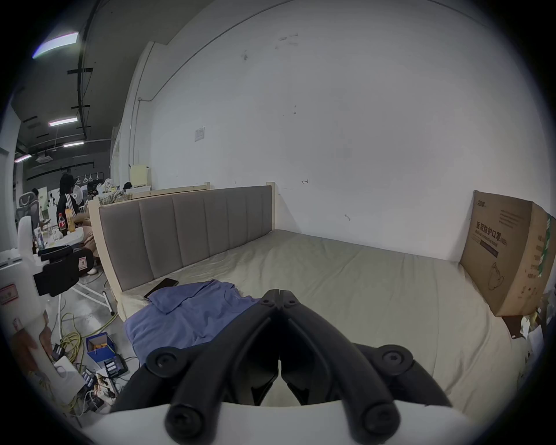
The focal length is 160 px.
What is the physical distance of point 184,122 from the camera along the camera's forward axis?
1.858 metres

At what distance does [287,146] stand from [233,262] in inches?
36.76

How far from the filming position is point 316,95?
0.965 metres

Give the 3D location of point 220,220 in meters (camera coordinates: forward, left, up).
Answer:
(0.872, 0.317, 0.013)

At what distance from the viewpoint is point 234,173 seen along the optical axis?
1527 mm

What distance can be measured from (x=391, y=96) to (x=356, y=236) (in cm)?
101.1

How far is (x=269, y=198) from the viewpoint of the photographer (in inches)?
49.64

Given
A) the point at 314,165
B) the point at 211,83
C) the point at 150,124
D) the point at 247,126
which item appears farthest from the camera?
the point at 150,124

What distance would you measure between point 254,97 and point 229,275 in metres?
1.491

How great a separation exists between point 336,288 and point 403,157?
35.19 inches

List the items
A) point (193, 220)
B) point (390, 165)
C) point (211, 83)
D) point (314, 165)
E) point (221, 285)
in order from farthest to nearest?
point (211, 83)
point (314, 165)
point (390, 165)
point (193, 220)
point (221, 285)

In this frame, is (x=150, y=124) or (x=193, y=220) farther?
(x=150, y=124)

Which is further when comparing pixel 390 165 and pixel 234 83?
pixel 234 83

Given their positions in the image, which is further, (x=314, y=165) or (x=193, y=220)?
(x=314, y=165)

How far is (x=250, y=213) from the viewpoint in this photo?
1.089m

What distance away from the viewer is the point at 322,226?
1.189 m

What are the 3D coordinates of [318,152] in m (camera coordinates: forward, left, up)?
(1.082, -0.286, 0.502)

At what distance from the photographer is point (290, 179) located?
1.243 m

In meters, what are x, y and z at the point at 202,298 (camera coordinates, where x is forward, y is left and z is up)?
(0.507, 0.265, -0.268)

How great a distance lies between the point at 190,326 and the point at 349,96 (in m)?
1.473

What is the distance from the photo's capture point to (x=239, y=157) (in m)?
1.457

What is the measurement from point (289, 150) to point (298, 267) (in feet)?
2.890

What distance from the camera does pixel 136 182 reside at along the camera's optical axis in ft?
8.612
